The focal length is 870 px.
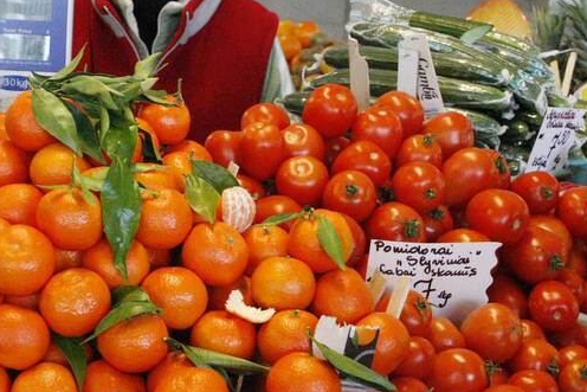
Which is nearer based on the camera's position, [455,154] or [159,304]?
[159,304]

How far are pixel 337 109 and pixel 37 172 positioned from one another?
1.92 ft

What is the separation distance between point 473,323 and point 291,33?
5236 mm

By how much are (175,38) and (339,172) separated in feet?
3.77

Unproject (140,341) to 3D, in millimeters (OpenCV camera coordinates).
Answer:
(-196, 186, 1098)

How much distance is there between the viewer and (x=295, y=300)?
1.20 metres

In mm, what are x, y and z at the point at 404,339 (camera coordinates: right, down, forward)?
(148, 194, 1196)

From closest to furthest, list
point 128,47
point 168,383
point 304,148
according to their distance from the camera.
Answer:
1. point 168,383
2. point 304,148
3. point 128,47

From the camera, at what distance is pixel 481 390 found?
133cm

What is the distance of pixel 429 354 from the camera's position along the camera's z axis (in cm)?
129

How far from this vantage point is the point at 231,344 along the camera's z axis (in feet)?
3.79

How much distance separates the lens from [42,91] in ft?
4.04

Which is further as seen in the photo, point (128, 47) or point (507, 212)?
point (128, 47)

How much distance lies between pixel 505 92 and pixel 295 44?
13.9 ft

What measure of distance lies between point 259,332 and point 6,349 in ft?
1.11

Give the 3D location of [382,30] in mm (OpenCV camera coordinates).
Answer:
(229, -431, 2295)

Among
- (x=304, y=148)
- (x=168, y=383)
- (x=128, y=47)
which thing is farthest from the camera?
(x=128, y=47)

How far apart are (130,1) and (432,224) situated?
1.32 metres

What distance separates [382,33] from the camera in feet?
7.48

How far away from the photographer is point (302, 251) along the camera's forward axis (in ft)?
4.16

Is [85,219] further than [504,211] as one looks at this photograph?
No

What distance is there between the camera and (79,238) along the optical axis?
1132 mm

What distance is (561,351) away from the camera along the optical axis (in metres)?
1.50
